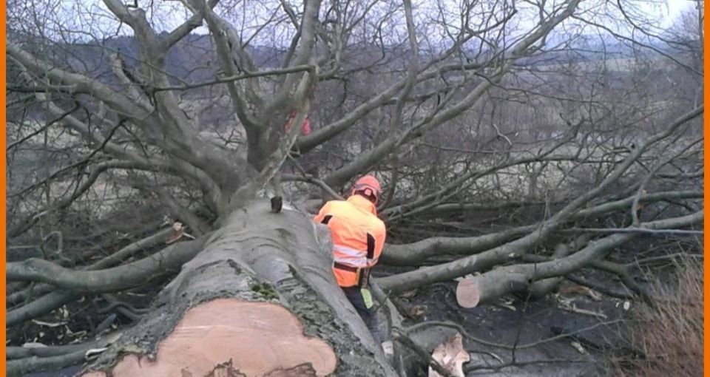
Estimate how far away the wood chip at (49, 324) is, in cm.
650.4
